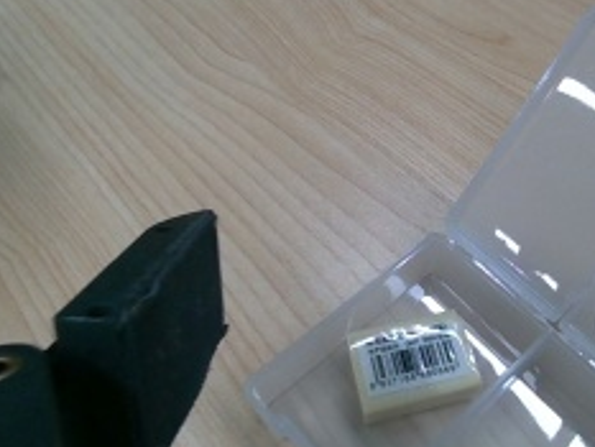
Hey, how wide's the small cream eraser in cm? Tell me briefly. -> Approximately 3.2 cm.
